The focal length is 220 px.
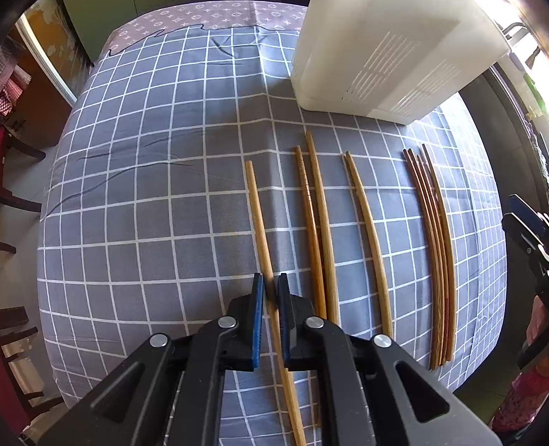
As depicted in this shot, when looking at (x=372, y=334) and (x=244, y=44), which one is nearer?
(x=372, y=334)

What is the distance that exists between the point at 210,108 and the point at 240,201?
81 millimetres

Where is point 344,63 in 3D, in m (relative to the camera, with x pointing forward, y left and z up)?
(0.105, -0.045, 0.101)

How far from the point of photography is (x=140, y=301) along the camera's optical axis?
0.380 ft

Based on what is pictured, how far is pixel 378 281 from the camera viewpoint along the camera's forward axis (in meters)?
0.145

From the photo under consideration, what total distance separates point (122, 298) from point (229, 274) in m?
0.078

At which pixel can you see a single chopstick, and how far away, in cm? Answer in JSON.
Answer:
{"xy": [258, 215], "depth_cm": 13.7}

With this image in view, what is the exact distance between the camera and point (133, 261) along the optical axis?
0.120m

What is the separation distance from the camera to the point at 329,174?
154 millimetres

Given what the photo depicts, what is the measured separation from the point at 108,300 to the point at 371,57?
0.774ft

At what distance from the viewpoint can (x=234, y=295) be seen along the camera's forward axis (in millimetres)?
128

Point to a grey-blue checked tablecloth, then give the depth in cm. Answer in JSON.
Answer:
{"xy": [147, 215], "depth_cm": 12.6}

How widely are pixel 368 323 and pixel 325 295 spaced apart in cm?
4.5

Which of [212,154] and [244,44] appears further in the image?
[244,44]

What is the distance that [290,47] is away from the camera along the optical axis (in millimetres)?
177

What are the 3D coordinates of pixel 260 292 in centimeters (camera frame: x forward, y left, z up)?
(10.3, 0.7, -3.4)

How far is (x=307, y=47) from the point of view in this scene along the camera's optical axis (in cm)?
11.4

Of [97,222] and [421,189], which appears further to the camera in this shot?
[421,189]

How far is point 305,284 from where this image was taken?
5.40 inches
